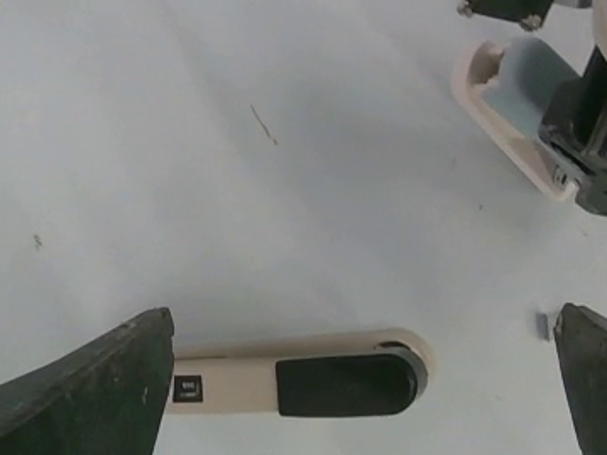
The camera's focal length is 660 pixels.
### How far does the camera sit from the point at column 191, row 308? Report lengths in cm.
35.7 cm.

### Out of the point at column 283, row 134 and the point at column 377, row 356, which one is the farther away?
The point at column 283, row 134.

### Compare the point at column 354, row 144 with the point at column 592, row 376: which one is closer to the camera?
The point at column 592, row 376.

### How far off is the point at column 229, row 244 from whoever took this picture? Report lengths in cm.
35.6 cm.

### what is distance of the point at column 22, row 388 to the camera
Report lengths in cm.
10.6 cm.

